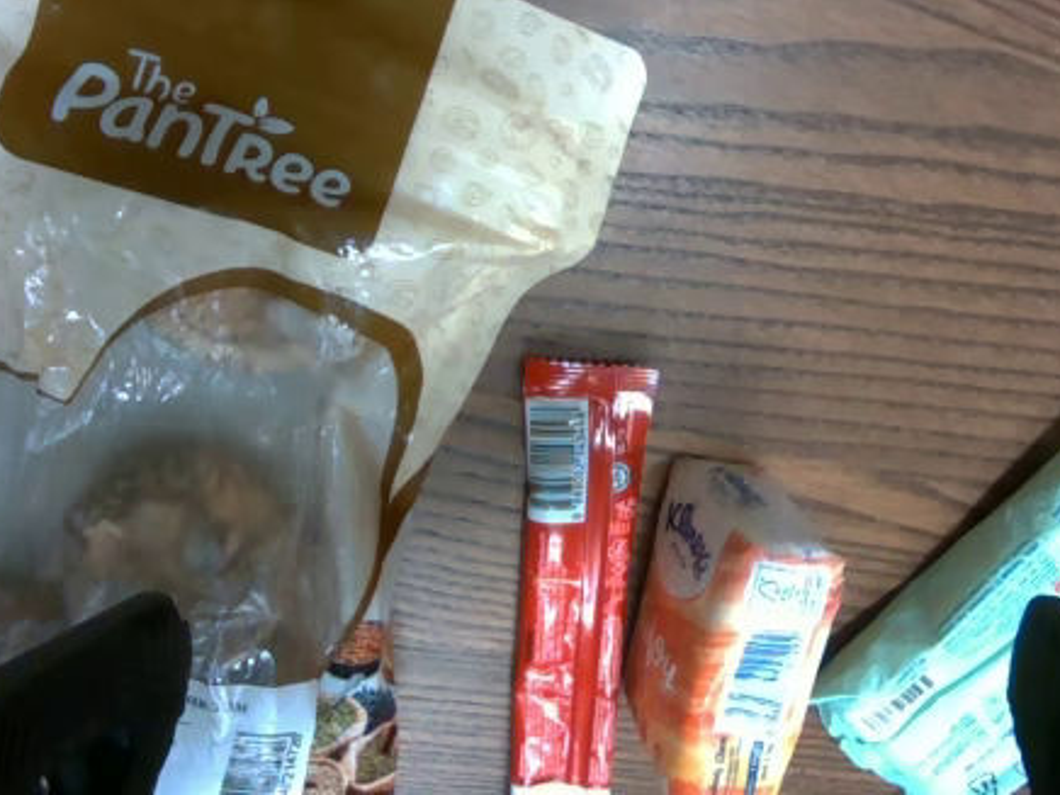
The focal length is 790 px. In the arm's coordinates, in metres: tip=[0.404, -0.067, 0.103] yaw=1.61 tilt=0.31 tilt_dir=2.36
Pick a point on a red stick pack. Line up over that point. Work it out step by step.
Red stick pack: pixel (584, 397)
Where the gripper would land: (486, 389)
Offset right in the picture ≈ 0.024 m
Offset up in the picture ≈ 0.000 m
Picture right, in the arm's axes = (cos(yaw), sin(yaw)) = (cos(1.61), sin(1.61)) = (-0.039, 0.999)
Picture up, in the arm's axes = (-sin(yaw), cos(yaw)) = (-0.999, -0.039)
Move = offset right × picture right + offset up × picture up = 0.024 × (-0.039, 0.999) + 0.000 × (-0.999, -0.039) = (-0.001, 0.024) m
Goal = tip + move = (0.404, -0.067) + (-0.001, 0.024) = (0.403, -0.043) m
Length of the move = √((-0.001)² + 0.024²) = 0.024 m
Already lined up (within 0.02 m)? 0.024 ≥ 0.02, so no
